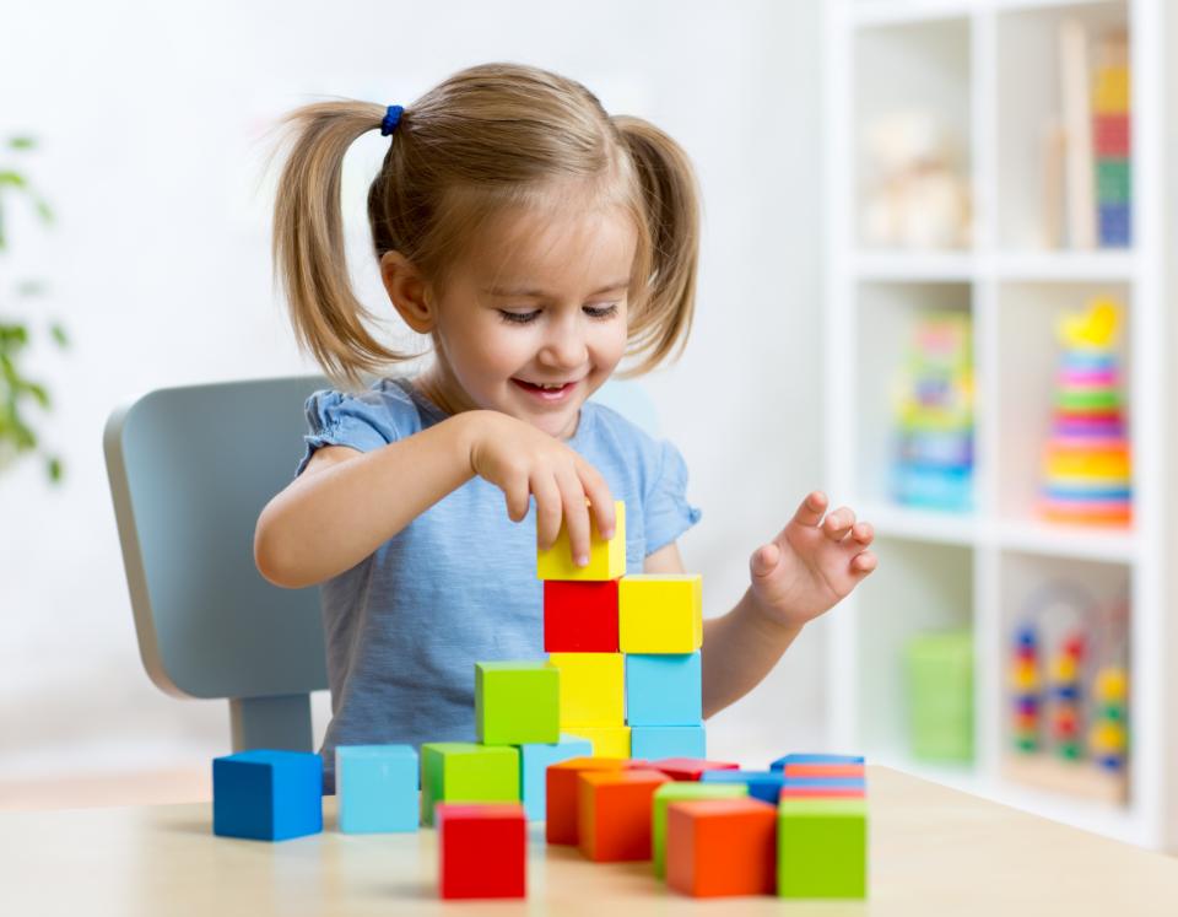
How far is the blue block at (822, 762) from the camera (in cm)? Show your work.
Opposite edges: (770, 764), (864, 760)
Physical size ≈ 4.5 cm
Size in the image = √((864 − 770)² + (764 − 760)²) = 94 px
Focal length ≈ 3360 px
Depth = focal length × physical size / size in the image = 3360 × 4.5 / 94 = 160.9 cm
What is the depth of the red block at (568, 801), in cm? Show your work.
Opposite edges: (576, 757), (576, 845)
Physical size ≈ 4.1 cm
Size in the image = 845 − 757 = 88 px
Depth = focal length × physical size / size in the image = 3360 × 4.1 / 88 = 156.5 cm
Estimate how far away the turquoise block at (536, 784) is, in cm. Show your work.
Opposite edges: (587, 739), (529, 822)
Physical size ≈ 4.9 cm
Size in the image = √((587 − 529)² + (822 − 739)²) = 101 px
Depth = focal length × physical size / size in the image = 3360 × 4.9 / 101 = 163.0 cm
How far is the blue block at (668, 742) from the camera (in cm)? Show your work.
Opposite edges: (630, 744), (706, 742)
Physical size ≈ 3.8 cm
Size in the image = √((706 − 630)² + (744 − 742)²) = 76 px
Depth = focal length × physical size / size in the image = 3360 × 3.8 / 76 = 168.0 cm
